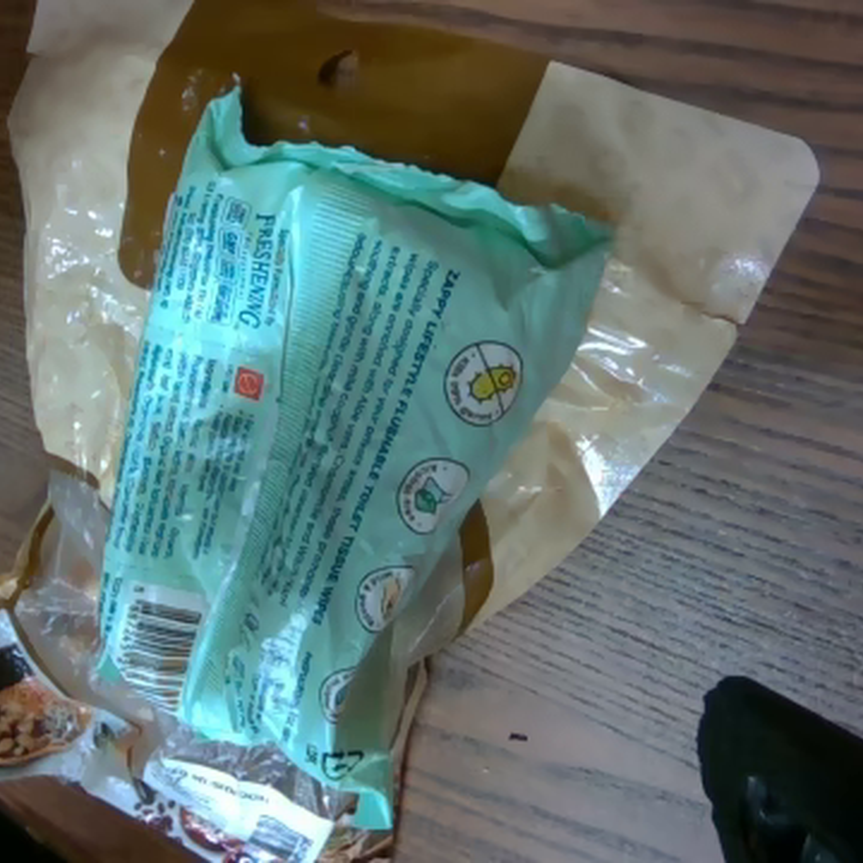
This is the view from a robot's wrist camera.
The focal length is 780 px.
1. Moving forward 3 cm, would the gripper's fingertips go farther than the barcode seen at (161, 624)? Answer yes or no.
No.
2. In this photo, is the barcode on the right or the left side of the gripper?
Left.
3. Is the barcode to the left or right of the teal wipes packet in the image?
Left.
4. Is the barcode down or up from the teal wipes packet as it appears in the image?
Down.
